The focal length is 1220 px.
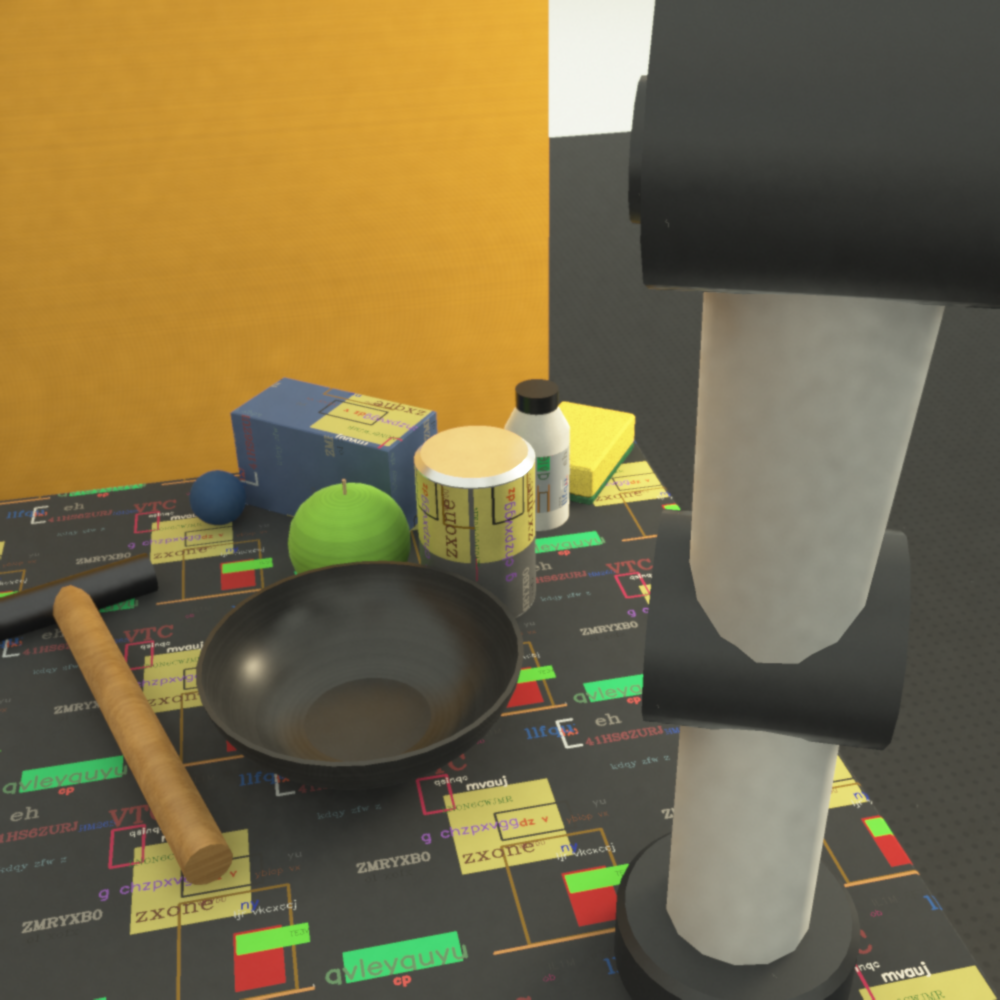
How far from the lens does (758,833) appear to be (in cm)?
47.3

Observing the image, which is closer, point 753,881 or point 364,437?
point 753,881

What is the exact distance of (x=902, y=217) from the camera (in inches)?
9.98

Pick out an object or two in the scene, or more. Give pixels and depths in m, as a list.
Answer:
- bowl [360,673]: 0.730 m
- bottle [548,447]: 0.836 m

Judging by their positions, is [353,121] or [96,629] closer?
[96,629]

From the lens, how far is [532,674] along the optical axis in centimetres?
73.3

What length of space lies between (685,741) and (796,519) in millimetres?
155

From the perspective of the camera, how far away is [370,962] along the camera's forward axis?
559 mm

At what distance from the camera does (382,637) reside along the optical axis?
29.31 inches

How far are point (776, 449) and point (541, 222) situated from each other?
0.924 m

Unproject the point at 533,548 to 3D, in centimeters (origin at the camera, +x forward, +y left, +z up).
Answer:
(76.9, -2.1, -3.1)

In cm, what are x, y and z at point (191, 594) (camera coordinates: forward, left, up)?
(81.1, 20.5, -6.3)

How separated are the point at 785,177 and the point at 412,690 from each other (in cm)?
50.9

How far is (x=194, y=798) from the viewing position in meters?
0.618

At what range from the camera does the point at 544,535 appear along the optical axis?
0.864 m

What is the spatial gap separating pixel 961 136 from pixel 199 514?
2.293 feet

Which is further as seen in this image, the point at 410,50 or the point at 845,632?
the point at 410,50

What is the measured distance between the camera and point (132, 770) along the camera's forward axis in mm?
648
